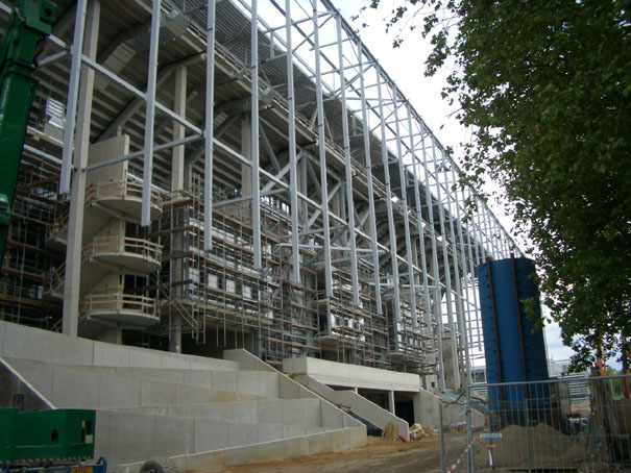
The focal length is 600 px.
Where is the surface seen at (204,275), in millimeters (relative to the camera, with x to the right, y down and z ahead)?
(-5464, 1933, 29875)

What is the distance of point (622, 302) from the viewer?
14906 mm

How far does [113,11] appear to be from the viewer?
27609 millimetres

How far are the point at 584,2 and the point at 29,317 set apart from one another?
24987 mm

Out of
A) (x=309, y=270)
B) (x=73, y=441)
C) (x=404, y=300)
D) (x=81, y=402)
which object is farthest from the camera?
(x=404, y=300)

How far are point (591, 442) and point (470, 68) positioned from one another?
8.49 meters

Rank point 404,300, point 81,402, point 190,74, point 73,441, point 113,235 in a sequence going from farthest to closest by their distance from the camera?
point 404,300
point 190,74
point 113,235
point 81,402
point 73,441

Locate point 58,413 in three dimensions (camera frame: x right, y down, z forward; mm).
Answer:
(-3697, 2547, 8711)

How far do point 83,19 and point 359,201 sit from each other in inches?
1284

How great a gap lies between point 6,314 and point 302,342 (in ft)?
61.7

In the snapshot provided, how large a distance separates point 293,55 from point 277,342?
58.7 feet

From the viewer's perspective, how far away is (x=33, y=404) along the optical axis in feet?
43.1

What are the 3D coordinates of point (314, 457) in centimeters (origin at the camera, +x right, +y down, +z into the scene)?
(-3, 696, 1898)

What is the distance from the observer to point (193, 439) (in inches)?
658

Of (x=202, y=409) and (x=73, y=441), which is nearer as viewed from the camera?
(x=73, y=441)

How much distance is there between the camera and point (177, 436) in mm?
16250

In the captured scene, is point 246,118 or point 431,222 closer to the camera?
point 246,118

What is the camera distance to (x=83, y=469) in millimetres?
8781

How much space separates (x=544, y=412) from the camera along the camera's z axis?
402 inches

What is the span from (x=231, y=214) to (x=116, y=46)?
10.6 metres

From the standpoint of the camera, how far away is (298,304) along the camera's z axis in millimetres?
39125

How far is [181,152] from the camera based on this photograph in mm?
29078

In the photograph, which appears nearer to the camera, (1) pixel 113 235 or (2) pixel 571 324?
(2) pixel 571 324
